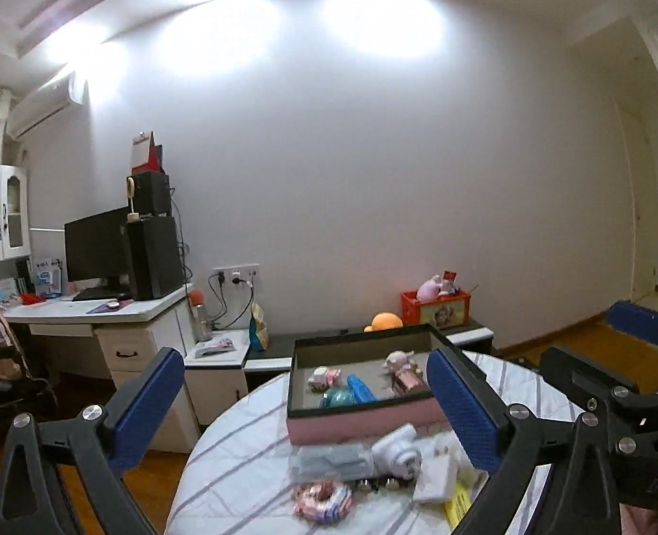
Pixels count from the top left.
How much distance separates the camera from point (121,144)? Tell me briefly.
Depth: 132 centimetres.

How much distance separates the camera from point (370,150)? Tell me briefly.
Depth: 145 centimetres.

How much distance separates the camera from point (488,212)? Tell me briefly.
Depth: 156 centimetres.

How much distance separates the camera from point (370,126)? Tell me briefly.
Depth: 143 centimetres.

